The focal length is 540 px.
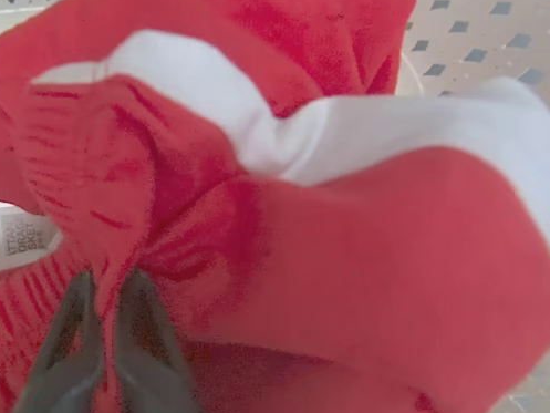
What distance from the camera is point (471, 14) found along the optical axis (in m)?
0.210

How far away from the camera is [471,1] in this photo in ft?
0.668

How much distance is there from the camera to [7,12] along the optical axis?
0.172 meters

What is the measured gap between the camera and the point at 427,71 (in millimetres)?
240

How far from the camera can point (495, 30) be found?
21.3cm

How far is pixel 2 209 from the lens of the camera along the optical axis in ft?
0.654
